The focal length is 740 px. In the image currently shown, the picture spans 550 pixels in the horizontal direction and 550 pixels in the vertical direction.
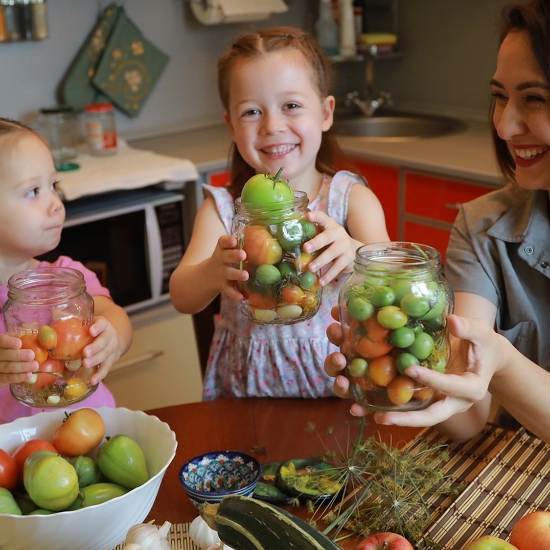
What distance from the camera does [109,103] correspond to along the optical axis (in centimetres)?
300

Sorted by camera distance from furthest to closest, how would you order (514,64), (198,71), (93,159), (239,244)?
(198,71) > (93,159) > (514,64) > (239,244)

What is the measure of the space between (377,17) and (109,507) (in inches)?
124

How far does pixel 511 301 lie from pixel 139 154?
1716 mm

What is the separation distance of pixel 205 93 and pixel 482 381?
2.62 metres

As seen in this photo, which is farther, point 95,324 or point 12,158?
point 12,158

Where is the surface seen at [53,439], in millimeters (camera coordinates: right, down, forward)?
(-319, 236, 1062)

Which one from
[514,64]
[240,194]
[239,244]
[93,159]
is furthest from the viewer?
[93,159]

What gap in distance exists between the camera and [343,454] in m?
1.06

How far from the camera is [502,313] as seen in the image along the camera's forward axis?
58.0 inches

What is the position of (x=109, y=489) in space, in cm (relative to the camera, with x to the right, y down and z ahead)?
(-22, 28, 98)

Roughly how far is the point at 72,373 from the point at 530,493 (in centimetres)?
68

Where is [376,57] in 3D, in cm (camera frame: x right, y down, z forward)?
(46, -99, 333)

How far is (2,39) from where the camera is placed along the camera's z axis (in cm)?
261

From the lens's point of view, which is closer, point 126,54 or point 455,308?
point 455,308

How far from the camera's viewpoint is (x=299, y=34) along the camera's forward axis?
1505 millimetres

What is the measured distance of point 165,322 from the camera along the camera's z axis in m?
2.72

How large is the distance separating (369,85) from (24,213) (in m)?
2.48

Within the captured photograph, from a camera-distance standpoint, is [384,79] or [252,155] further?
[384,79]

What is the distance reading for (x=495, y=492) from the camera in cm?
105

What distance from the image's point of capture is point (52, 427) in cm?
112

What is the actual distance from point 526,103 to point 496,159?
251 mm

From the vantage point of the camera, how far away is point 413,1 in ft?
11.1
